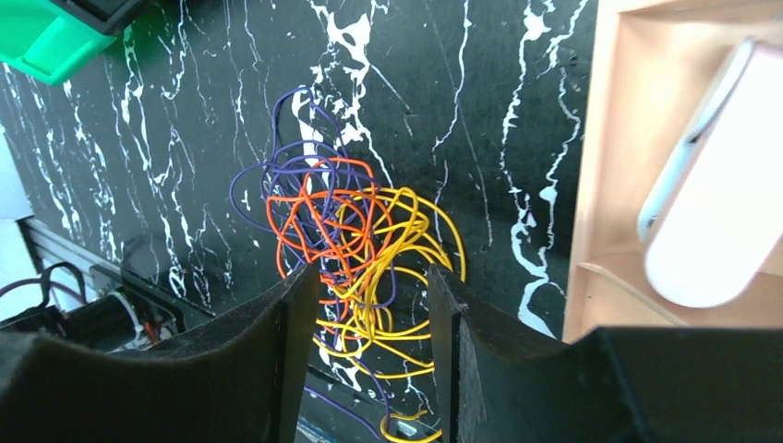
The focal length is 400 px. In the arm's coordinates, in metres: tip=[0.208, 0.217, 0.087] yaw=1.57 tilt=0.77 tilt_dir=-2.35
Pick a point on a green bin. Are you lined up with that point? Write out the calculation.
Green bin: pixel (50, 43)
Where the gripper would land if lowered vertically: (456, 218)
Error right in the picture ~ -0.308 m
Error up in the picture ~ 0.092 m
Picture right, in the arm's axes = (cos(yaw), sin(yaw)) = (cos(1.57), sin(1.57)) = (0.001, 1.000)
Picture up, in the arm's axes = (-sin(yaw), cos(yaw)) = (-1.000, 0.001)
Move = error right * picture right + error up * picture up = -0.308 * (0.001, 1.000) + 0.092 * (-1.000, 0.001) = (-0.092, -0.308) m
New position = tip + move = (0.208, 0.217) + (-0.092, -0.308) = (0.116, -0.091) m
Length of the move = sqrt((-0.092)**2 + (-0.308)**2) = 0.321 m
Lined up (within 0.02 m)? 0.321 >= 0.02, so no
